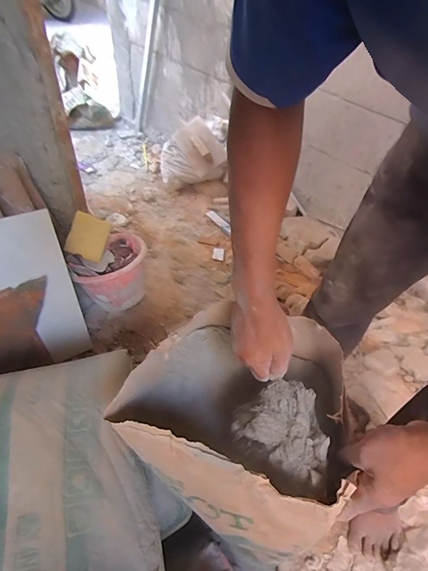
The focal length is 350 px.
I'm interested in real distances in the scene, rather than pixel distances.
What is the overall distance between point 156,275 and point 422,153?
875mm

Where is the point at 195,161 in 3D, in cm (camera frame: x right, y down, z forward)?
(-7.8, -51.8, 145.2)

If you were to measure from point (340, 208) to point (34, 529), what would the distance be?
141.4 cm

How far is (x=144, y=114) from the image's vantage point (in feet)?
5.94

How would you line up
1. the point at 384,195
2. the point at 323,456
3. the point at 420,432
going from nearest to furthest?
the point at 420,432
the point at 323,456
the point at 384,195

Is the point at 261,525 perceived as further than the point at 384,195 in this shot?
No

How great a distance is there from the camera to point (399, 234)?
1.701 feet

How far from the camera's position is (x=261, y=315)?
1.403ft

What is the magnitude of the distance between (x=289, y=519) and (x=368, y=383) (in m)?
0.73

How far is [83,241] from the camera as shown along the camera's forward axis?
101.5 cm

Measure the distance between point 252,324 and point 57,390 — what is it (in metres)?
0.33

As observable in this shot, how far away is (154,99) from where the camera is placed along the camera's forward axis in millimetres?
1748

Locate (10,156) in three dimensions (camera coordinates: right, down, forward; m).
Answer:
(-0.516, -0.326, 0.879)

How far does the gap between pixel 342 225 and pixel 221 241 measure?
51.7cm

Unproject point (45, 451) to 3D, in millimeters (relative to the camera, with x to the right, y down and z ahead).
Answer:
(-229, 224, 471)

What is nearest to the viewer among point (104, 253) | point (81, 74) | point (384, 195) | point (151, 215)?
point (384, 195)

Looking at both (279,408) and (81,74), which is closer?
(279,408)

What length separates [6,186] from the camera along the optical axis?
0.85m

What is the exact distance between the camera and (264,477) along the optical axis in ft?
1.17

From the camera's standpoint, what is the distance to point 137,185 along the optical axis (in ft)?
5.56

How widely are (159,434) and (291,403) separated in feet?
0.54

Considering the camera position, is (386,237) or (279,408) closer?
(279,408)

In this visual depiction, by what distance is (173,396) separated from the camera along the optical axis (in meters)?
0.56
